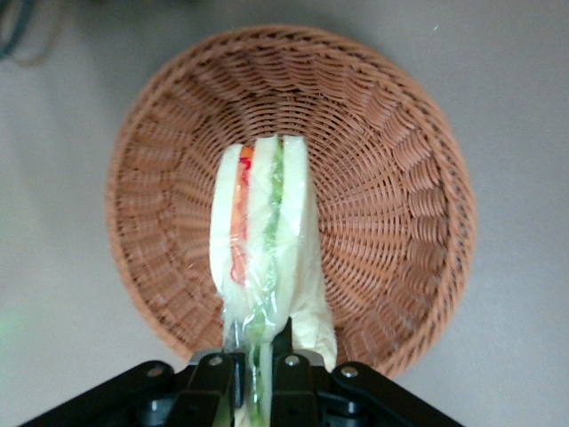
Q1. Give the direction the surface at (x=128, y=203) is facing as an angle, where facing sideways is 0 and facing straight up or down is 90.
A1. About 35 deg

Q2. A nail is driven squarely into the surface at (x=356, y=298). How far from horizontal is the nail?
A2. About 81 deg

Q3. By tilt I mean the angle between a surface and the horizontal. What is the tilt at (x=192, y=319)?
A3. About 56 deg

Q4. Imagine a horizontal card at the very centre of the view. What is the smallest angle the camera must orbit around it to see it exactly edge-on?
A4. About 71 deg

